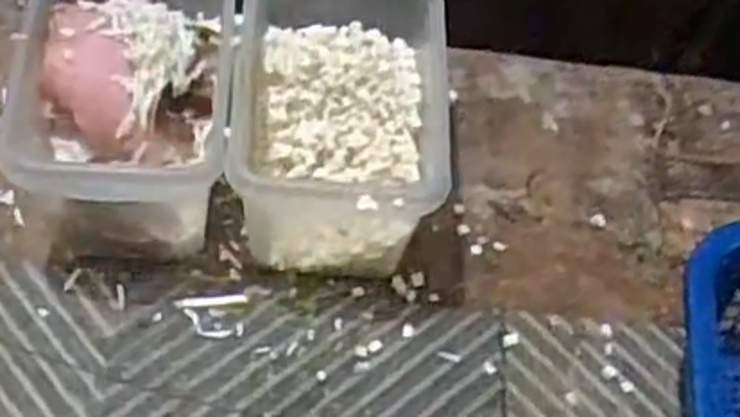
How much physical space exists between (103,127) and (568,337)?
0.853 feet

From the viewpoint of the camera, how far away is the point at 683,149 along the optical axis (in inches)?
24.74

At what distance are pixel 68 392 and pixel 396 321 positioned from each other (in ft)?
0.553

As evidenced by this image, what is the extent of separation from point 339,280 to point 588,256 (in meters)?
0.141

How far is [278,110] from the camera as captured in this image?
549mm

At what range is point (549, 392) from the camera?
1.696 feet

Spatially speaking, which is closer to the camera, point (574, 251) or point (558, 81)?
point (574, 251)

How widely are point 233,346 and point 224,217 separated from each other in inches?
2.97

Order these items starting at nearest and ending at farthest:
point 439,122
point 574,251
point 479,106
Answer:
point 439,122, point 574,251, point 479,106

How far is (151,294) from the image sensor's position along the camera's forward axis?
0.526 meters

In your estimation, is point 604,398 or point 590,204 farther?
point 590,204

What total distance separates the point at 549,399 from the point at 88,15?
30.1 cm

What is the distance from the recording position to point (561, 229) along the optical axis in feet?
1.912

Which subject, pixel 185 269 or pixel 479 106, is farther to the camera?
pixel 479 106

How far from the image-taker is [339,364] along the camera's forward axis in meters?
0.512

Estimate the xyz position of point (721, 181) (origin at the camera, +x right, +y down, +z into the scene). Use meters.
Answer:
(0.210, -0.016, 0.623)

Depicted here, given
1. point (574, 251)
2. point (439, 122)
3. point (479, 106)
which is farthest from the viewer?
point (479, 106)

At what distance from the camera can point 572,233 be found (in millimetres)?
583

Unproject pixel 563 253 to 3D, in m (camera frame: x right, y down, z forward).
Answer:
(0.108, 0.025, 0.575)

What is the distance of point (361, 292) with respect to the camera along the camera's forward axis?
54.2 centimetres

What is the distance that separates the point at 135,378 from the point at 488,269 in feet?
0.658

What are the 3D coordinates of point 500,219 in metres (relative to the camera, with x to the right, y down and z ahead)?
(0.074, 0.006, 0.583)

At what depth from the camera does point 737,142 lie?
63.6cm
